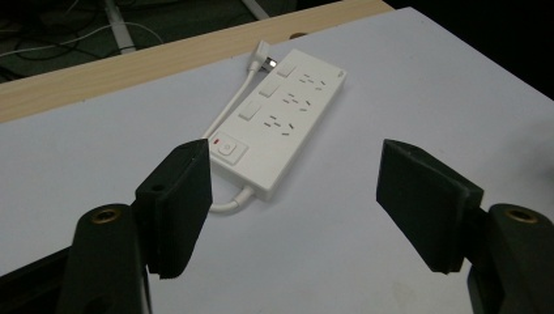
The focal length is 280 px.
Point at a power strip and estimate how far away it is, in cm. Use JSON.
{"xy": [259, 139], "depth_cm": 30.1}
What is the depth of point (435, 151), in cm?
35.1
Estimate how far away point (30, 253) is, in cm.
24.0
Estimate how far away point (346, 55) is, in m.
0.438
